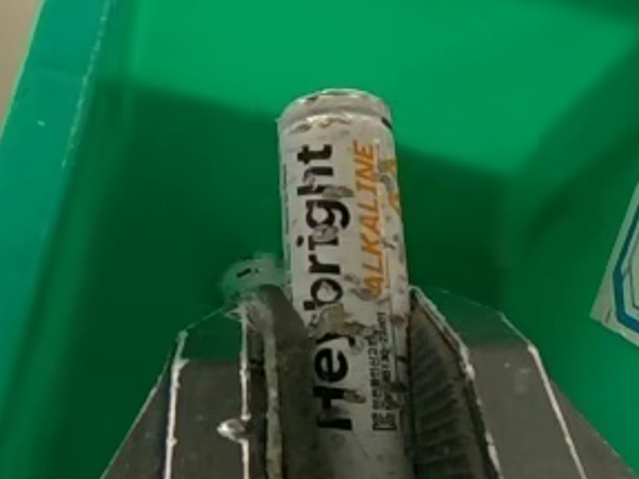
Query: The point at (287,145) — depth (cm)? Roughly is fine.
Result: 11 cm
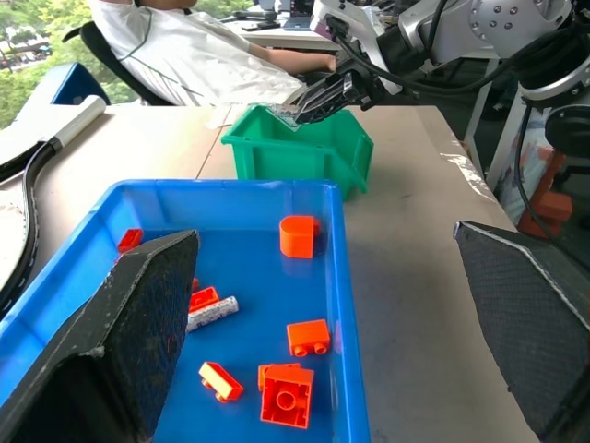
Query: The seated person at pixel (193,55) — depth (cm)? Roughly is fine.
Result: 97 cm
